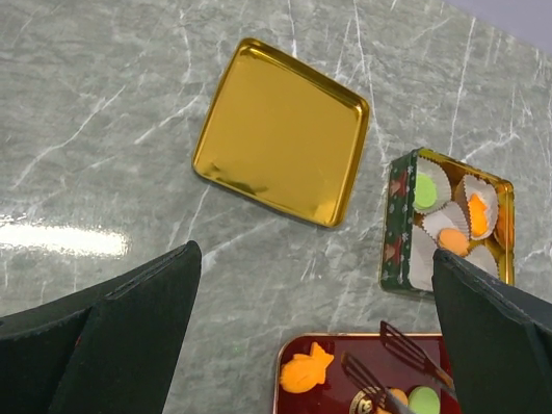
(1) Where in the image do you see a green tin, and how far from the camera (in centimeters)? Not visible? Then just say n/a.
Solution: (449,221), 52.7 centimeters
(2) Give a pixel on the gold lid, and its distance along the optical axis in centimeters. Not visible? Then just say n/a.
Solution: (283,132), 46.0 centimeters
